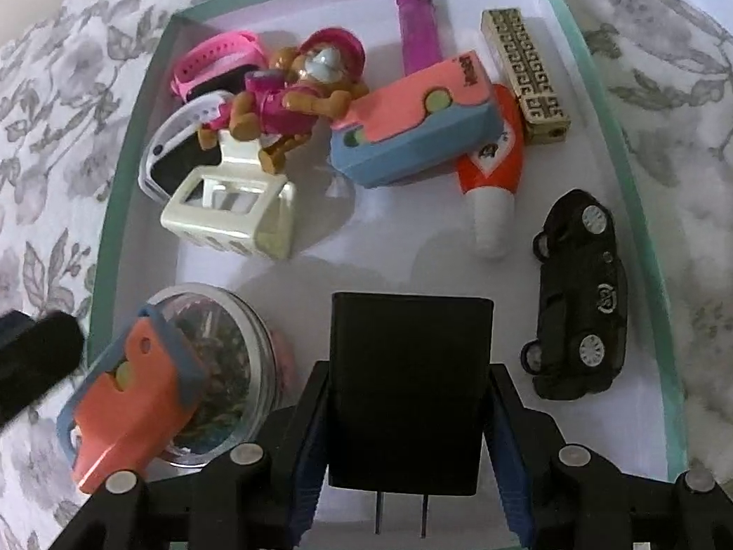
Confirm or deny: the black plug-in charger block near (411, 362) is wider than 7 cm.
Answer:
No.
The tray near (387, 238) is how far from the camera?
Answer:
Around 18.0 cm.
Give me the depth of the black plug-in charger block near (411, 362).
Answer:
About 10.5 cm.
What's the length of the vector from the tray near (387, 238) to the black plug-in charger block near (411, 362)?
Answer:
Roughly 8.2 cm.
